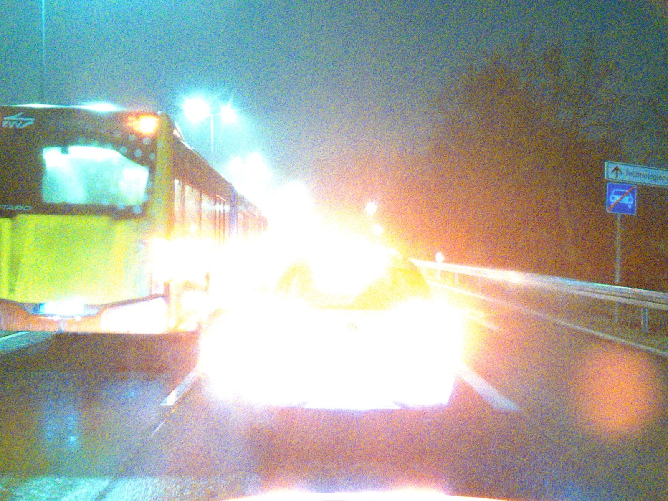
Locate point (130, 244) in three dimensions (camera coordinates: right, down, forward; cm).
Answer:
(-243, -6, 804)

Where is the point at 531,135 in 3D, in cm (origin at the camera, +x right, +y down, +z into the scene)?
(798, -442, 2725)

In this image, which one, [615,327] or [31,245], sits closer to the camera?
[31,245]

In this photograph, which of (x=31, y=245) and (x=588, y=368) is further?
(x=588, y=368)

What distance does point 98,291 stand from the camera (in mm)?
8017

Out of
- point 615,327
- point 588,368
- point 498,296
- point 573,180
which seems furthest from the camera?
point 573,180

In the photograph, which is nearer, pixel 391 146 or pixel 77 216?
pixel 391 146

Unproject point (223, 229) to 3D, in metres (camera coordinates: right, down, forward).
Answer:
(-2.12, -0.38, 12.87)

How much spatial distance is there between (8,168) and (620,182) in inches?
456

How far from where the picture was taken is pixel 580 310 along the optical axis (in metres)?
16.2

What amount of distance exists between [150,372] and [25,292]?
1.74 metres

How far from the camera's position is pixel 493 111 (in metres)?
26.6

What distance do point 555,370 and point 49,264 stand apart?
20.8 feet

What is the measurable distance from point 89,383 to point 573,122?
23.6m

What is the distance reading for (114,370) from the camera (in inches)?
321

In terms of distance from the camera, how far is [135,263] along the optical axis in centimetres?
806

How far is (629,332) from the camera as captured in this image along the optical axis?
469 inches

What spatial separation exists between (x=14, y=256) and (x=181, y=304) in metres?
2.06

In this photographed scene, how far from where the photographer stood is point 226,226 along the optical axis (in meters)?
13.7

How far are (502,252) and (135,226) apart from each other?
30.8 m

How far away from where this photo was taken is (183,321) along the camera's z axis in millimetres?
8965

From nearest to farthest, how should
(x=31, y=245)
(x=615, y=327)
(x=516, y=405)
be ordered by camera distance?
(x=516, y=405) → (x=31, y=245) → (x=615, y=327)

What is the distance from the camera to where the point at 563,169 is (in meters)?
27.3
